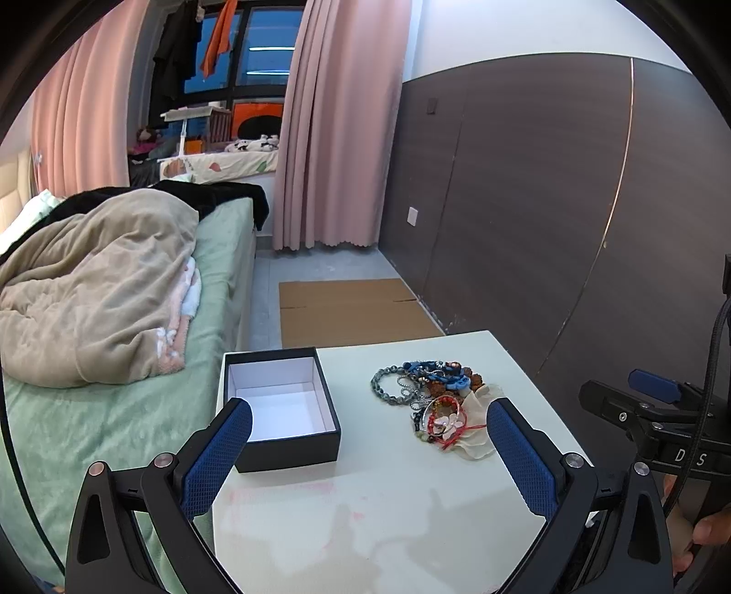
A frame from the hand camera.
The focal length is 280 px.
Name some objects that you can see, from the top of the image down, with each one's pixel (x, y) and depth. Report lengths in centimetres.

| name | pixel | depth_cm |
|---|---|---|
| pink curtain | [343, 94] | 118.1 |
| black blanket | [204, 199] | 92.4 |
| flat brown cardboard | [336, 313] | 124.2 |
| black open box | [296, 423] | 28.6 |
| white folding table | [395, 512] | 21.7 |

